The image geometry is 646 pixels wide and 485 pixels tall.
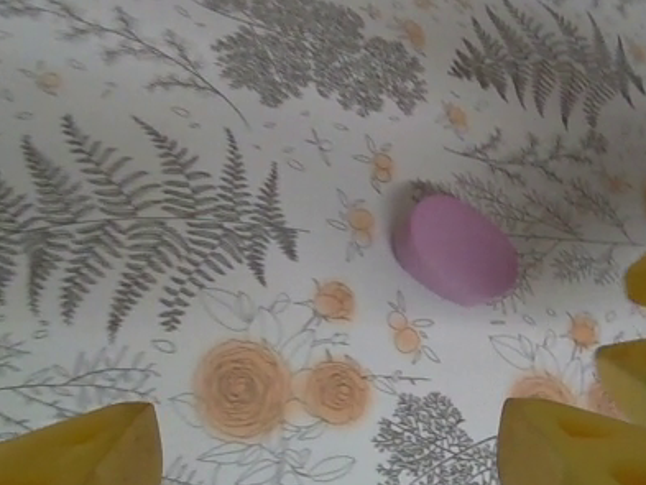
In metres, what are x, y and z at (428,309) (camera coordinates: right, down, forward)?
(0.050, 0.032, 0.310)

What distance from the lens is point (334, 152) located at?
12.68 inches

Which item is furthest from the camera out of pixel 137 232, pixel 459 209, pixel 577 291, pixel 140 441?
pixel 577 291

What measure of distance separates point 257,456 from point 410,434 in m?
0.069

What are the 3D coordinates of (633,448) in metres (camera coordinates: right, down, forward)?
(0.035, 0.023, 0.073)

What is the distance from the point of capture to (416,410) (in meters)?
0.290

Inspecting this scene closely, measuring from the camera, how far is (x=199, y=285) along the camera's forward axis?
27.4cm

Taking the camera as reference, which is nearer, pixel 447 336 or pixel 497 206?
pixel 447 336

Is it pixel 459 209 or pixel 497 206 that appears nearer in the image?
pixel 459 209

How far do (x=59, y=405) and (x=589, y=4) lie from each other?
42.0cm

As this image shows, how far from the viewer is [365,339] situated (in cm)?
29.3

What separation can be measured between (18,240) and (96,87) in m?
0.080

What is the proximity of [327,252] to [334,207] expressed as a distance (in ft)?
0.077

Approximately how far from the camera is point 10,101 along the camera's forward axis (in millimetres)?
272

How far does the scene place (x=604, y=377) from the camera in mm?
223

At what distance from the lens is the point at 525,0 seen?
0.419 meters

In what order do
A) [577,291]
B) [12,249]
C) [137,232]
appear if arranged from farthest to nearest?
[577,291] → [137,232] → [12,249]

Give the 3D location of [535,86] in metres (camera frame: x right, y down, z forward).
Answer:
(0.132, -0.097, 0.392)

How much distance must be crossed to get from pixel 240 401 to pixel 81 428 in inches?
7.32

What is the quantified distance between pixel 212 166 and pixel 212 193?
13 mm

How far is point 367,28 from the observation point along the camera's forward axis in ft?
1.179

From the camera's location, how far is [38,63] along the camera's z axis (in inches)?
11.10

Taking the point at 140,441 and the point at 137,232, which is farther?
the point at 137,232
